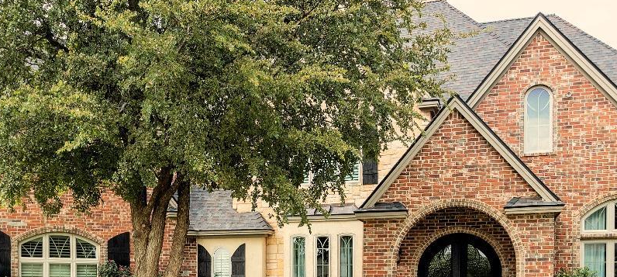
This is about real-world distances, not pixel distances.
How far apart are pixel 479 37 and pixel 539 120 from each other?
506 cm

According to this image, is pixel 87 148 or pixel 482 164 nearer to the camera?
pixel 87 148

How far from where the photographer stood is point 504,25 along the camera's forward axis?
23.4 m

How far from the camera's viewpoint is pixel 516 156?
17.3 meters

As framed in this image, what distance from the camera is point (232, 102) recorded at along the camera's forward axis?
11540mm

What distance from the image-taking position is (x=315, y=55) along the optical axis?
40.5ft

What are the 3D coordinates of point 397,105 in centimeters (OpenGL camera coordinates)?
(150, 55, -1301)

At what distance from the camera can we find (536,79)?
18.6m

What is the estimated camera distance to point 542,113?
735 inches

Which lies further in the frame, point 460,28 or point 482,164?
point 460,28

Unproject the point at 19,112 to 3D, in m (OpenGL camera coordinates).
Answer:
(-4.37, 0.39, -11.25)

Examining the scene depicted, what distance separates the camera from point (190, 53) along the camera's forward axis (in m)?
11.4

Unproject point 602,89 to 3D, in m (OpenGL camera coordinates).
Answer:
(6.76, 1.11, -18.00)

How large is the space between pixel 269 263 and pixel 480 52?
28.0 feet

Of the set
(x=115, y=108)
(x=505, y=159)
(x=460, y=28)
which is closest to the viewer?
(x=115, y=108)

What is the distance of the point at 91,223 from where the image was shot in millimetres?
19605

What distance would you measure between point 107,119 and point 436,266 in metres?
10.3

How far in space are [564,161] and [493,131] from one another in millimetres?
1903

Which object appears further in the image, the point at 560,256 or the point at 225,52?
the point at 560,256

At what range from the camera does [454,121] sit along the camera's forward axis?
17.1 metres

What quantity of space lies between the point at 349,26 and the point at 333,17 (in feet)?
0.95

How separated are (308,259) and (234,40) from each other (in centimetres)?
1069

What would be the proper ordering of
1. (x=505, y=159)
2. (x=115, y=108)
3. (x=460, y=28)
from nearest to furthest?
(x=115, y=108)
(x=505, y=159)
(x=460, y=28)
